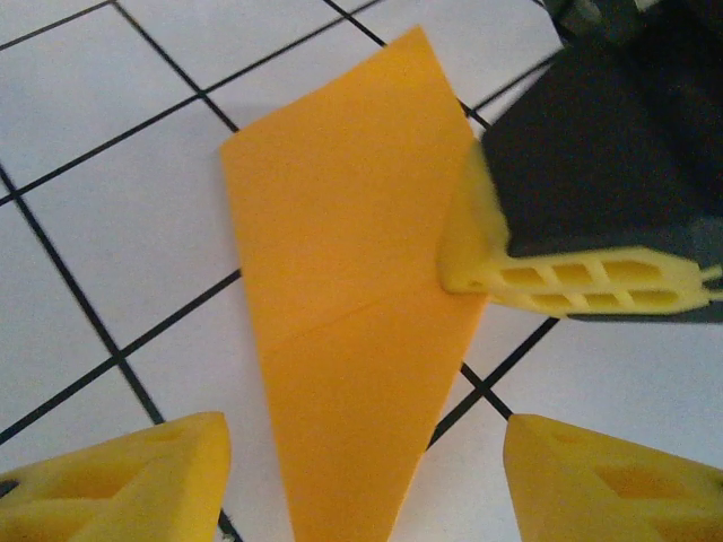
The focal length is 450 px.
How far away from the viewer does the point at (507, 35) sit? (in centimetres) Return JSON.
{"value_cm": 25.8}
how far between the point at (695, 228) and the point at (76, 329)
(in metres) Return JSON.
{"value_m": 0.201}
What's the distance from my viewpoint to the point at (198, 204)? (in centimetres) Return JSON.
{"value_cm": 20.4}
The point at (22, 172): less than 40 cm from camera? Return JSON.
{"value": true}
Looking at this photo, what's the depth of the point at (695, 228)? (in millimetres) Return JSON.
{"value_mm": 74}
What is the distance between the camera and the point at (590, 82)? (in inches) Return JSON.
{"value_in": 3.7}
